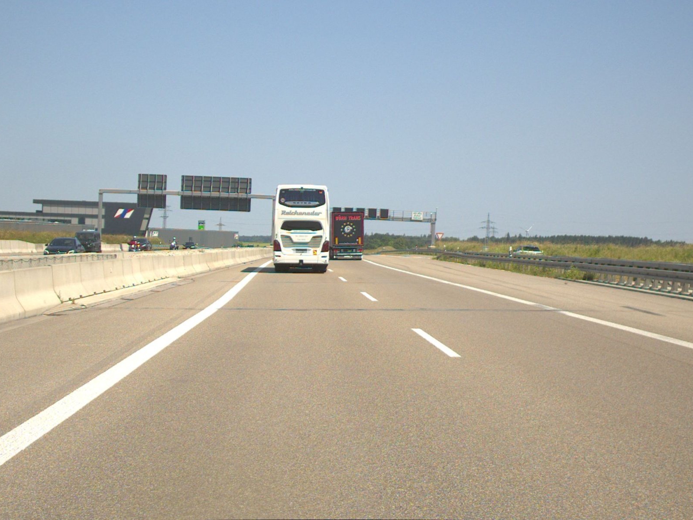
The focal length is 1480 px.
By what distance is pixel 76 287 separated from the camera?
103 feet

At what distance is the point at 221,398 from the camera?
14.4m

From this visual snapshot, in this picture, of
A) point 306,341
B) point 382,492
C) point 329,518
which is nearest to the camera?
point 329,518

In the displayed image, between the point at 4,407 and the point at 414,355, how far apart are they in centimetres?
751

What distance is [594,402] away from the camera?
563 inches

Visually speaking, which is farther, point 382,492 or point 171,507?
point 382,492

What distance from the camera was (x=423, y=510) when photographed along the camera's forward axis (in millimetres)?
8484

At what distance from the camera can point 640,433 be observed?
1208 centimetres

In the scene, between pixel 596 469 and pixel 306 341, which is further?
pixel 306 341

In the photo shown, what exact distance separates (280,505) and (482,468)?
78.0 inches

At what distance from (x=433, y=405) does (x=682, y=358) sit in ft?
22.9

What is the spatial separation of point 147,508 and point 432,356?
36.6 ft

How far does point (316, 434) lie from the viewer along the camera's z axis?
38.3 ft

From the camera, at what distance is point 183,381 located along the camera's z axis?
15.9 meters

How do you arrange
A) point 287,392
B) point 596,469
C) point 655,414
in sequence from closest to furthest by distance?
1. point 596,469
2. point 655,414
3. point 287,392

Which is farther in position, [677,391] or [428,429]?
[677,391]

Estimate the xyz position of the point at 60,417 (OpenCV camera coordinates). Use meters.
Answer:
(-2.43, 1.33, 12.60)

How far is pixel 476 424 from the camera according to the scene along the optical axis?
12.5 m

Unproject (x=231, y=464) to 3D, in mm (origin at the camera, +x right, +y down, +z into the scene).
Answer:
(-786, 1383, 10081)

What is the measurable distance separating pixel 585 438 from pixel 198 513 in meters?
4.29

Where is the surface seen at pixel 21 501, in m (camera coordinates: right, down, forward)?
(-1.87, 1.39, 8.55)

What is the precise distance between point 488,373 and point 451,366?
85 centimetres

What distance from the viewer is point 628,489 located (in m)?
9.31
